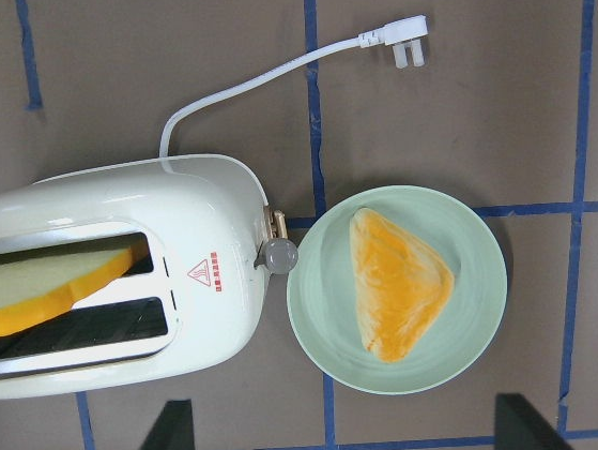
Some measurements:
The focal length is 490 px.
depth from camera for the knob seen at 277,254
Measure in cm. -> I'd estimate 32 cm.
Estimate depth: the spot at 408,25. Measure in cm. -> It's roughly 40 cm from the lens.
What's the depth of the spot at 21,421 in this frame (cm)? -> 50 cm.
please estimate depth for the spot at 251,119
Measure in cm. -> 43 cm.
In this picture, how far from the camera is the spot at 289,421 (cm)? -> I'd estimate 50 cm.
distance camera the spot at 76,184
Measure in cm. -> Its depth is about 31 cm.
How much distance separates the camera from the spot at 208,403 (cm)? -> The camera is 49 cm from the spot at 208,403.
